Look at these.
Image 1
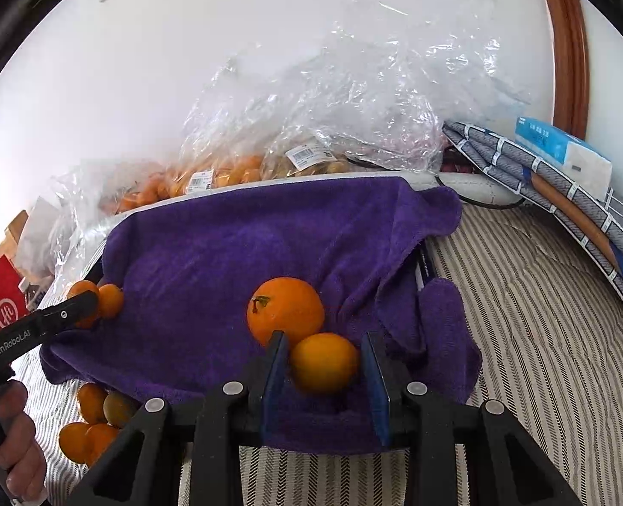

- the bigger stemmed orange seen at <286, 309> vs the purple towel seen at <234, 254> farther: The purple towel.
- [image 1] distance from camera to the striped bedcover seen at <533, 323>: 128 millimeters.
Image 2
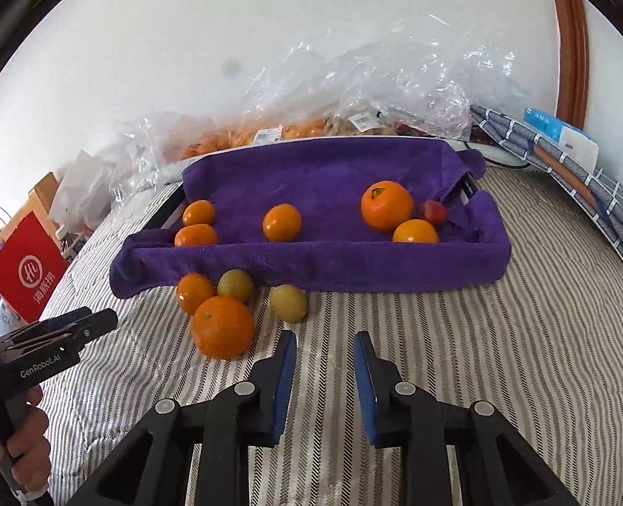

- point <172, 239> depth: 249 millimeters.
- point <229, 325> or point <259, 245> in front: Point <229, 325>.
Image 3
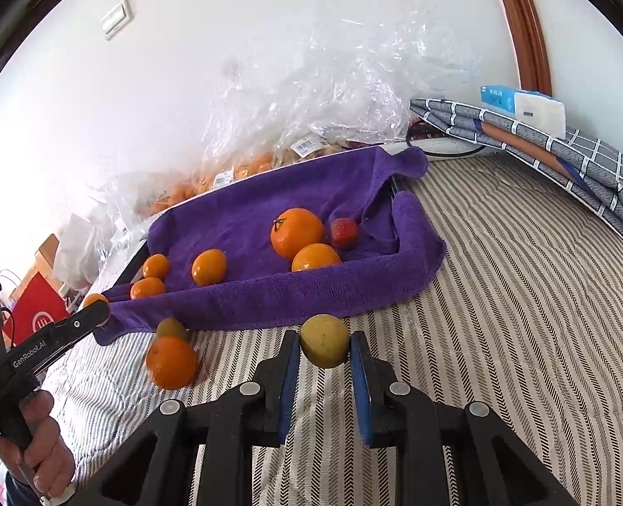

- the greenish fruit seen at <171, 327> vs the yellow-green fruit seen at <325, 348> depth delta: 77 millimeters.
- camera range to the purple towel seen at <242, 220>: 319 millimeters.
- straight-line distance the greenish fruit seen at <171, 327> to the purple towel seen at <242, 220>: 169 millimeters.
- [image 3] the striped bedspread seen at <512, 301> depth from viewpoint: 128 millimeters.
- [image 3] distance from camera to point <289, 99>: 397 millimeters.
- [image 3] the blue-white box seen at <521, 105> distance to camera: 215 millimeters.
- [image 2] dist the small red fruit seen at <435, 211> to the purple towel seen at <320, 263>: 104 millimeters.
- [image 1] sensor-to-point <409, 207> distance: 188 millimeters.
